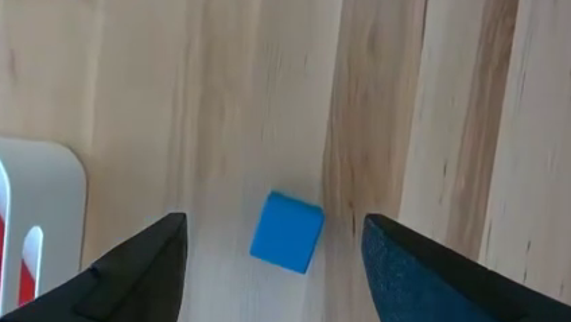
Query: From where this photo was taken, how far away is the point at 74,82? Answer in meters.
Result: 0.247m.
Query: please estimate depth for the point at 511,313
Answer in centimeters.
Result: 6.6cm.
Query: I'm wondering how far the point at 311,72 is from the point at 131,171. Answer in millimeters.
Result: 119mm.
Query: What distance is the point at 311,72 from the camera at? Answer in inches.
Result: 9.5in.
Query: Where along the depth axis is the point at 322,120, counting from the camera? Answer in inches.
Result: 9.6in.
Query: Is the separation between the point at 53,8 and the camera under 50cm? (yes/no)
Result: Yes.
